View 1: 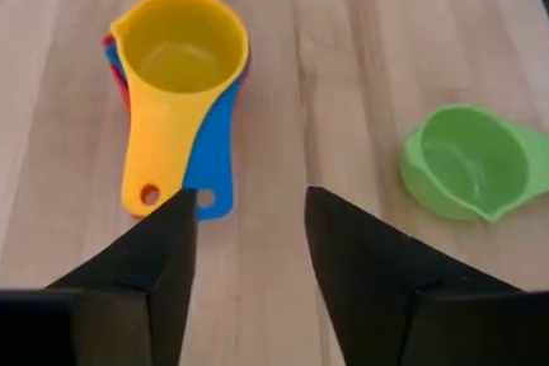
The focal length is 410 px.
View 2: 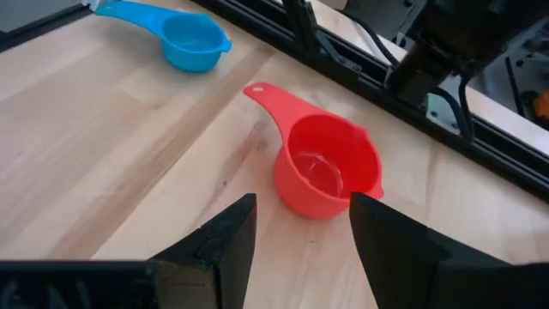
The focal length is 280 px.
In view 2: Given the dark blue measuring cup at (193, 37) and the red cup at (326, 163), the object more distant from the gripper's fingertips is the dark blue measuring cup.
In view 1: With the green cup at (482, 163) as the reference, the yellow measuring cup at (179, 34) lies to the left in the picture.
